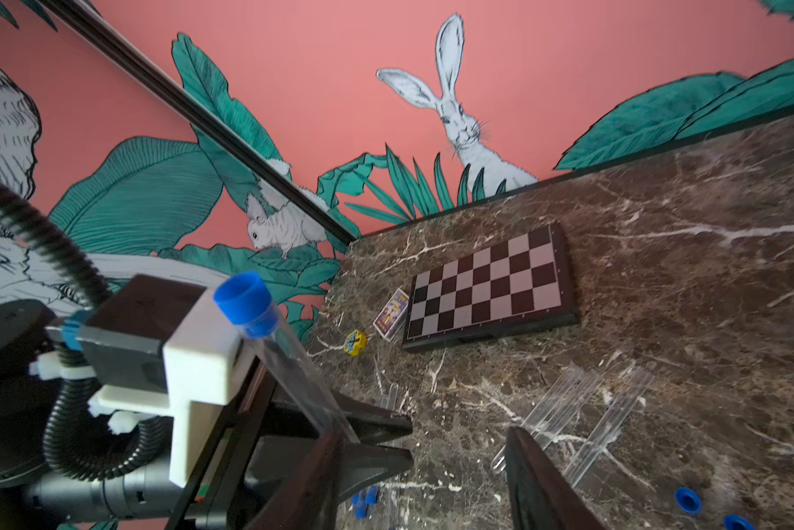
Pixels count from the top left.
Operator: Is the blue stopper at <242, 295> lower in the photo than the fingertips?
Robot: No.
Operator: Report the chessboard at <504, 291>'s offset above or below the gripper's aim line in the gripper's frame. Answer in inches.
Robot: 5.1in down.
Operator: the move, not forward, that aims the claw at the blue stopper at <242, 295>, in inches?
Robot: 2.3in left; 1.5in up.
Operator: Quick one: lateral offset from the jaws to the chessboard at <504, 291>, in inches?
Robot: 4.8in right.
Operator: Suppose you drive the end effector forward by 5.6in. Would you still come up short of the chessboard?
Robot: Yes.
